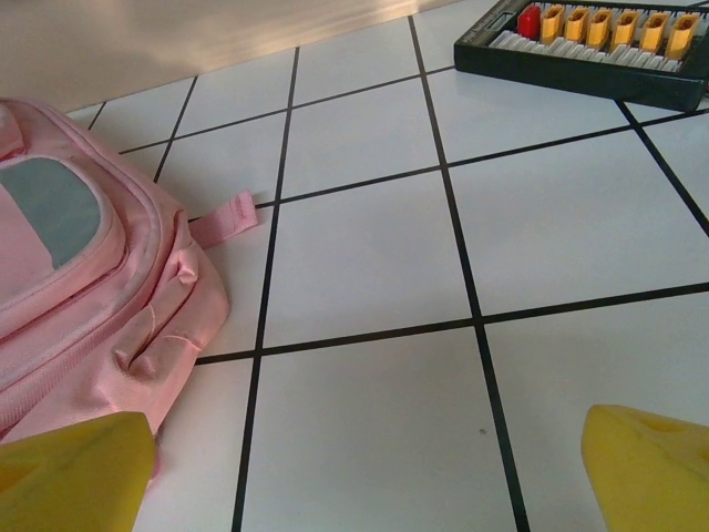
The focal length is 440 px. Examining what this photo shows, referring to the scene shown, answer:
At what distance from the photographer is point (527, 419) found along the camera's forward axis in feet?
0.511

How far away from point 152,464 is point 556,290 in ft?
0.523

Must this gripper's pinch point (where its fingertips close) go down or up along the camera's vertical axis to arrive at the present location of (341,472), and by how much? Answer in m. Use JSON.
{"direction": "down", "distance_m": 0.040}

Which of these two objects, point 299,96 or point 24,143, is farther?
point 299,96

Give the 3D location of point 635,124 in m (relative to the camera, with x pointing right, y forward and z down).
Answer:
(0.147, 0.226, -0.076)

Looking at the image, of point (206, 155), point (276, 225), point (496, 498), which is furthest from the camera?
point (206, 155)

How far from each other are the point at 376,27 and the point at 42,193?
28.2cm

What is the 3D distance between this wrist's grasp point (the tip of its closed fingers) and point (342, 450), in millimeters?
81

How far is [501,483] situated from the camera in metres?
0.146

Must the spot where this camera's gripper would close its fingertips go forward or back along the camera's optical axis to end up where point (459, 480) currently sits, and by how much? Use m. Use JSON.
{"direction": "forward", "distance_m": 0.057}

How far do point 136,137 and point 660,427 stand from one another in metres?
0.394

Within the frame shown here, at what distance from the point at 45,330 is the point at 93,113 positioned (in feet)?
1.053

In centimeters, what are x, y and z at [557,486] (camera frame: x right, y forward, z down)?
(6.6, 14.1, 7.0)

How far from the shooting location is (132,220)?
0.215 meters

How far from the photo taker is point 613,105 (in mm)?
238

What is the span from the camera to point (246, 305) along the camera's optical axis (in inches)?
8.73

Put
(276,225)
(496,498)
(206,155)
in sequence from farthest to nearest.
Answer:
(206,155)
(276,225)
(496,498)

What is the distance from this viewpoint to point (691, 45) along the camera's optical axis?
0.744 ft

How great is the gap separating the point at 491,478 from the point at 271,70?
13.65 inches

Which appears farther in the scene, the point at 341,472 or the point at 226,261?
the point at 226,261

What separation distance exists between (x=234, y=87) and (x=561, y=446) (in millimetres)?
354

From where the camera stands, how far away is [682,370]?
152mm

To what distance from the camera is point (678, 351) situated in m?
0.156

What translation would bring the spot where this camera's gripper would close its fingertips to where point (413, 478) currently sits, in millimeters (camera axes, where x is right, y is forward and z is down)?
(19, 61, 39)

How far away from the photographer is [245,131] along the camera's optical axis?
1.058ft

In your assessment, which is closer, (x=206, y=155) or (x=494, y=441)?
(x=494, y=441)

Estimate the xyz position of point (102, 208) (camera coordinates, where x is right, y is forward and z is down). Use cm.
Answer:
(-11.8, 20.3, -2.9)
